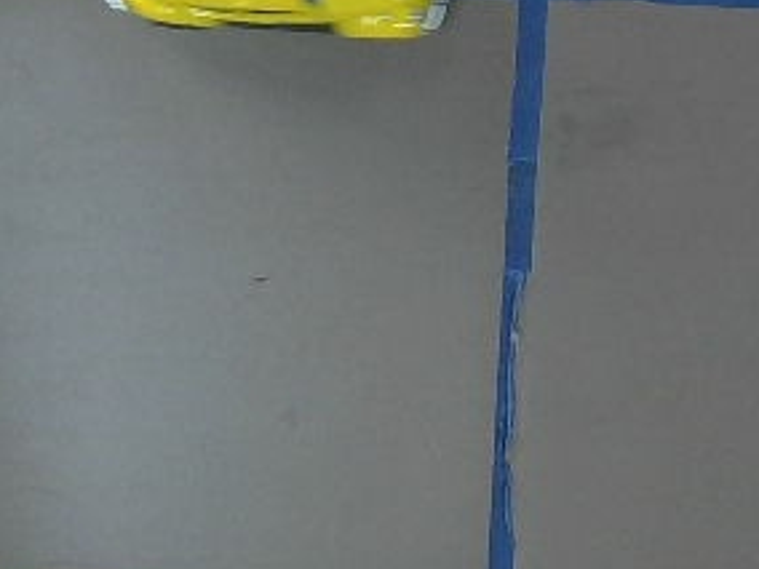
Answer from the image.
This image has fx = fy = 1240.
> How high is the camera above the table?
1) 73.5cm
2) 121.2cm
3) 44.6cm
3)
